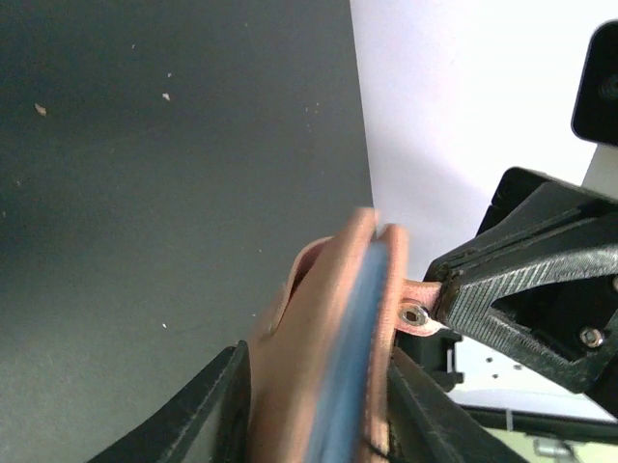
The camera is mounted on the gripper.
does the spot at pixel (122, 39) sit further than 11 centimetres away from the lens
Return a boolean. true
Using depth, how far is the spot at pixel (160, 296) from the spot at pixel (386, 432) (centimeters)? about 20.8 centimetres
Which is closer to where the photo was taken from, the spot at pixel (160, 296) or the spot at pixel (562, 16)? the spot at pixel (160, 296)
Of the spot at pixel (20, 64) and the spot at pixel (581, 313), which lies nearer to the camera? the spot at pixel (581, 313)
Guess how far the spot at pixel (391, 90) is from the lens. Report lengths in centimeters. about 74.5 centimetres
